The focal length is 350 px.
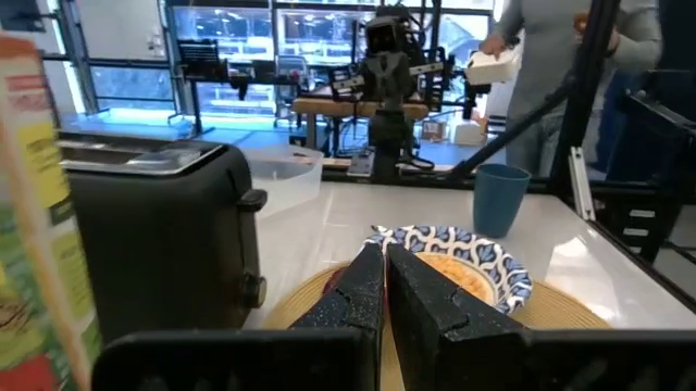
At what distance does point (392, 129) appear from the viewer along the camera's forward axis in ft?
2.372

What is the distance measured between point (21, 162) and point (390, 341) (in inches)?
12.34

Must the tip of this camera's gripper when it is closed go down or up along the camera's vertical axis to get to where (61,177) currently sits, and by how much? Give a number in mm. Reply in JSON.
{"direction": "up", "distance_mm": 29}

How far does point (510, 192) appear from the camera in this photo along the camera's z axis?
1.701ft

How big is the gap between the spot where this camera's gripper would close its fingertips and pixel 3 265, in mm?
152

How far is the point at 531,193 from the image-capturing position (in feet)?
2.481

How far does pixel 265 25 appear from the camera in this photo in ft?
13.355

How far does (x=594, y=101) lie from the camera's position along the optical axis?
676 mm

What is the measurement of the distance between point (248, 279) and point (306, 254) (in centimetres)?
17.5

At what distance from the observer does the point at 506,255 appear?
42.0 centimetres

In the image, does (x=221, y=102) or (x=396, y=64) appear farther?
(x=221, y=102)

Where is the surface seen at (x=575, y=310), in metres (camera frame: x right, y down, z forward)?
(0.255, 0.126, 0.396)

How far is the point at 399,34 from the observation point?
1.805 feet

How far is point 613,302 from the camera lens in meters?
0.421

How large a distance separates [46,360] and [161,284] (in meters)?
0.097

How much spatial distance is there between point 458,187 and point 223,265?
0.584m

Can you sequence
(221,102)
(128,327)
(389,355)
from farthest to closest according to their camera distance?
1. (221,102)
2. (389,355)
3. (128,327)

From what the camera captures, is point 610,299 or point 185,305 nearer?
point 185,305

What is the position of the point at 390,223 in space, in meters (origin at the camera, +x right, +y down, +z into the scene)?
(0.068, 0.041, 0.604)

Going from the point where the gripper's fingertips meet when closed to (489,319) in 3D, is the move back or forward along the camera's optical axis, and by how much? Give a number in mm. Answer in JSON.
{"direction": "back", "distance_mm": 48}

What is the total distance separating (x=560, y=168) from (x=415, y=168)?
11.76 inches

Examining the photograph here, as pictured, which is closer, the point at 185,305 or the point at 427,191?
the point at 185,305

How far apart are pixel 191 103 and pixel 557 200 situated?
4.681 meters

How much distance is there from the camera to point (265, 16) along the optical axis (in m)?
4.047

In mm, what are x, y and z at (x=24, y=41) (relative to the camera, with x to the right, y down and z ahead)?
(-132, -64, 141)

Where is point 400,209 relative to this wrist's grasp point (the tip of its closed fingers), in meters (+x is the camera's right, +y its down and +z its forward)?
(0.082, -0.001, 0.550)

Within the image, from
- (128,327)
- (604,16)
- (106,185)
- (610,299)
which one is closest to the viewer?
(106,185)
